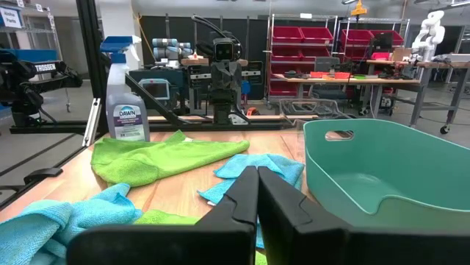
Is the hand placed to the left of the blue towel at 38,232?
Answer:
No.
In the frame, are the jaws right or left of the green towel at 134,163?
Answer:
Right.
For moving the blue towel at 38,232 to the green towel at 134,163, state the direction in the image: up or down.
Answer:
Up.
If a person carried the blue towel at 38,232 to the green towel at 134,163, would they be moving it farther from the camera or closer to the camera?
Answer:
Farther.
